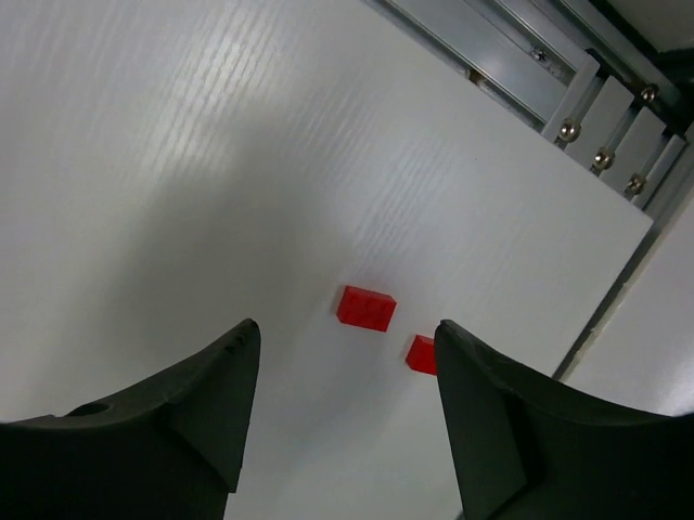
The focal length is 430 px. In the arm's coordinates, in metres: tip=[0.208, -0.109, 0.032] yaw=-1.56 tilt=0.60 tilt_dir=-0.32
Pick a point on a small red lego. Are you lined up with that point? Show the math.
Small red lego: at (367, 309)
Going straight down, the gripper lands at: (323, 283)
Gap right in the image ≈ 0.018 m
Gap up in the image ≈ -0.011 m
Image right, in the arm's axes = (cos(yaw), sin(yaw)) = (cos(-1.56), sin(-1.56)) = (0.011, -1.000)
Image up, in the arm's axes = (-sin(yaw), cos(yaw)) = (1.000, 0.011)
Move = gap right × image right + gap up × image up = 0.018 × (0.011, -1.000) + (-0.011) × (1.000, 0.011) = (-0.011, -0.018) m
New position = tip + move = (0.208, -0.109) + (-0.011, -0.018) = (0.197, -0.127) m
Length of the move = √((-0.011)² + (-0.018)²) = 0.021 m
Lined up (within 0.02 m)? 0.021 ≥ 0.02, so no
